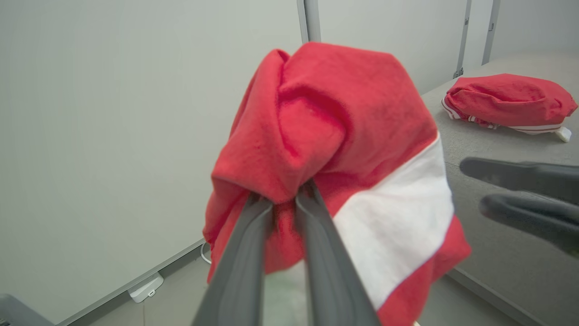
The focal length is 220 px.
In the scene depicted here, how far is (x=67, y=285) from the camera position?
0.53 m

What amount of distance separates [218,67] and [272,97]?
0.57 m

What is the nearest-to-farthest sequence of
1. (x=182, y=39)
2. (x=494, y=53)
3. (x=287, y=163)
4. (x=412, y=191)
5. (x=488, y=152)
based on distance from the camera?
(x=287, y=163)
(x=412, y=191)
(x=488, y=152)
(x=182, y=39)
(x=494, y=53)

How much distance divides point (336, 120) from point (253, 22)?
0.62 meters

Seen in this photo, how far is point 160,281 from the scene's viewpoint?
26.95 inches

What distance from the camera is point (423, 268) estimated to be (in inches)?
3.37

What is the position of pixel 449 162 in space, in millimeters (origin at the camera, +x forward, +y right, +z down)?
(411, 301, 12)

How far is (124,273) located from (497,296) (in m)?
0.89

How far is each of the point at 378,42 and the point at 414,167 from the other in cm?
93.9

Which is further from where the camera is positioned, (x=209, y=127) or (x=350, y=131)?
(x=209, y=127)

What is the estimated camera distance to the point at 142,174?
0.55m

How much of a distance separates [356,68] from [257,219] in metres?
0.07

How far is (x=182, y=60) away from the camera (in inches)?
20.60

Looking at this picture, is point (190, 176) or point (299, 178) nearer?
point (299, 178)

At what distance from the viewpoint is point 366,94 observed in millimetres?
85

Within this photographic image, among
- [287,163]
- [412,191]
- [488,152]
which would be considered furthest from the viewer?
[488,152]

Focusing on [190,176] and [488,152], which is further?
[190,176]

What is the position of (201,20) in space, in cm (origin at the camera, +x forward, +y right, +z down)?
(51.9, -21.0, -32.5)

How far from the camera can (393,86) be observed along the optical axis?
9.1 cm

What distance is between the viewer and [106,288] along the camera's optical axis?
0.59 meters

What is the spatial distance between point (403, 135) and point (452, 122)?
1.641 feet

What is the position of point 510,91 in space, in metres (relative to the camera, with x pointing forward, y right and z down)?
(0.380, 0.395, -0.117)

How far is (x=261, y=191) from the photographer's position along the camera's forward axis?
7.8 centimetres
